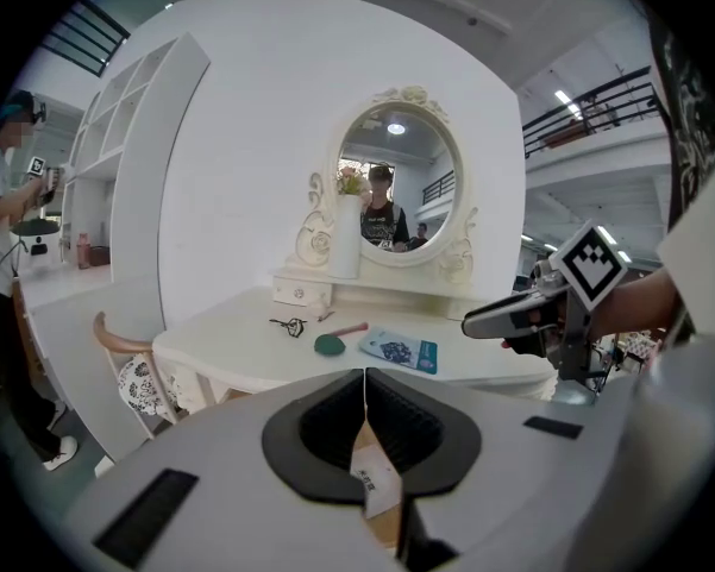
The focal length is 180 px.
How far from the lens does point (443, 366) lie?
292mm

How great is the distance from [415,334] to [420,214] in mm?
448

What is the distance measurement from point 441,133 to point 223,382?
97.0 cm

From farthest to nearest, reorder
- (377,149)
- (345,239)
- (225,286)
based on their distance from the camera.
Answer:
(225,286), (377,149), (345,239)

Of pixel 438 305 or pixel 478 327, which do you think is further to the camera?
pixel 438 305

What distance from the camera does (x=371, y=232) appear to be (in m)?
0.614

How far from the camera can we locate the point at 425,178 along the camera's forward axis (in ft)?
1.952

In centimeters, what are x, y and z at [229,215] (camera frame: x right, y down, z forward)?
(-47.9, -26.1, 56.6)

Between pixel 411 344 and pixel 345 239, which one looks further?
pixel 345 239

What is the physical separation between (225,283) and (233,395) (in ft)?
1.731

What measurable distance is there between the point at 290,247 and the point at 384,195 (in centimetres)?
38.0

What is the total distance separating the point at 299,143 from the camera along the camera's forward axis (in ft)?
1.705

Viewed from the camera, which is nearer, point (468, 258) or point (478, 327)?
point (478, 327)

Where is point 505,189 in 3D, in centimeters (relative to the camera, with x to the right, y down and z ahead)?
(65.4, -43.4, 60.1)

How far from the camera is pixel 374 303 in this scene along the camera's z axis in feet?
2.017

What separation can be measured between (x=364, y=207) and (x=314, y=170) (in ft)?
0.756

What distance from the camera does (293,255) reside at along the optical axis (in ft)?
1.934

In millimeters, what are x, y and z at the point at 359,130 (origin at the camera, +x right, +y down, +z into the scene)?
(4, -569, 532)

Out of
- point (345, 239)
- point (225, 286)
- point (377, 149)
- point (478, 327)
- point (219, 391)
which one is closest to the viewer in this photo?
point (478, 327)

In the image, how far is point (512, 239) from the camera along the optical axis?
2.140ft

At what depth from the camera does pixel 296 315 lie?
1.412 ft

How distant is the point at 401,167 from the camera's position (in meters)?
0.582

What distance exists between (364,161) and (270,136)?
364mm
